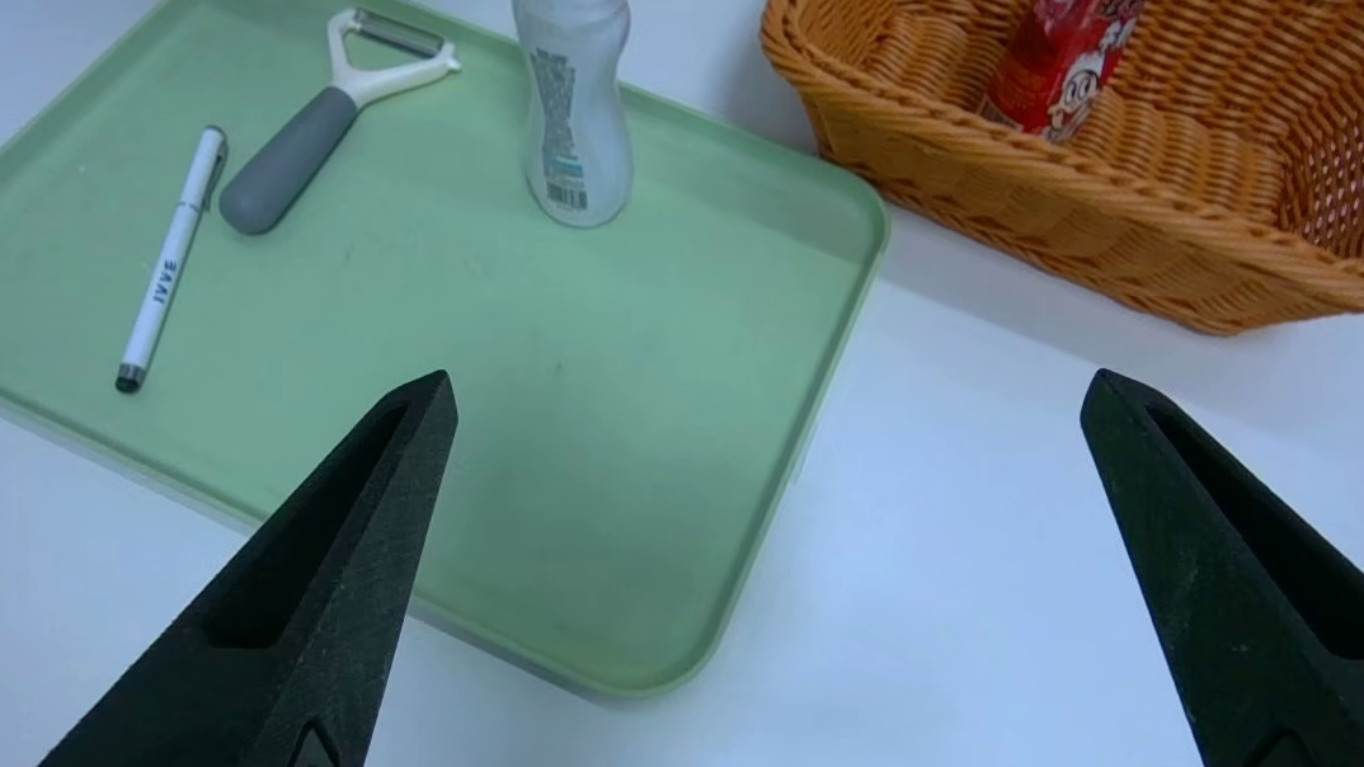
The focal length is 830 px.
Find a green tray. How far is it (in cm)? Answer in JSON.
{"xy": [634, 340], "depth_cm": 36.3}
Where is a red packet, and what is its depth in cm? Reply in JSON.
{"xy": [1063, 55], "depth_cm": 35.3}
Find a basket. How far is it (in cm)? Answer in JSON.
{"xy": [1261, 197], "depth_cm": 40.9}
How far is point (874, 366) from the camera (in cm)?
37.0
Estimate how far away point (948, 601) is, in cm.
32.6
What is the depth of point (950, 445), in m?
0.355
